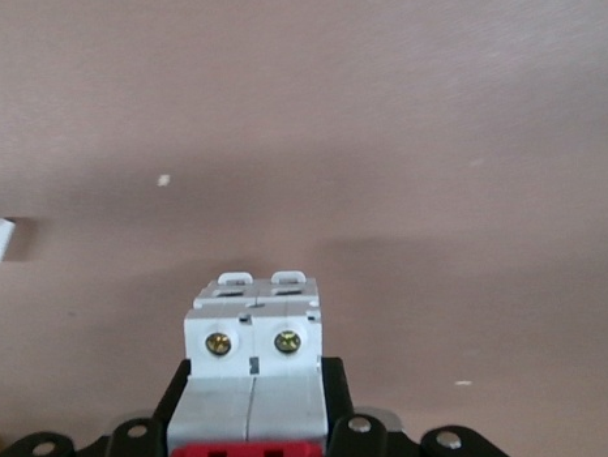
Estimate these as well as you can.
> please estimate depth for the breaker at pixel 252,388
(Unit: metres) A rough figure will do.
It's 0.13 m away.
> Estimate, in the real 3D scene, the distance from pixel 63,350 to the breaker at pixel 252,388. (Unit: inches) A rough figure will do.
That's roughly 6 in.
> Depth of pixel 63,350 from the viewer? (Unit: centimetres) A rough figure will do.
I'd estimate 23 cm.
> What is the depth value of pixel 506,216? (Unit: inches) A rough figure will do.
Roughly 8 in from the viewpoint.
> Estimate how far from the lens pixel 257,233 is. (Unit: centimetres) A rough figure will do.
The depth is 22 cm.
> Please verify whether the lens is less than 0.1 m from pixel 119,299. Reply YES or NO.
NO
